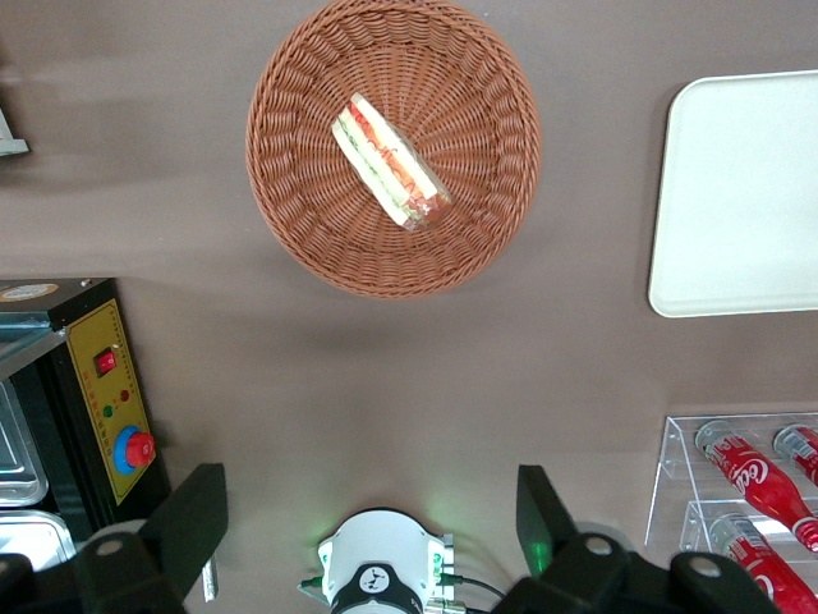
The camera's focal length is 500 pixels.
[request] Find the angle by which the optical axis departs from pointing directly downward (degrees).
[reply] About 21 deg.
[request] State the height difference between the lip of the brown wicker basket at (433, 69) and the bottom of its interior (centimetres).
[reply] About 4.5 centimetres.
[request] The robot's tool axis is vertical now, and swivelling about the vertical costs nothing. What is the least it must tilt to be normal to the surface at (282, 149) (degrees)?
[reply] About 59 deg.
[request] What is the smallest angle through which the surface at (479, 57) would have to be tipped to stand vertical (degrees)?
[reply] About 26 deg.
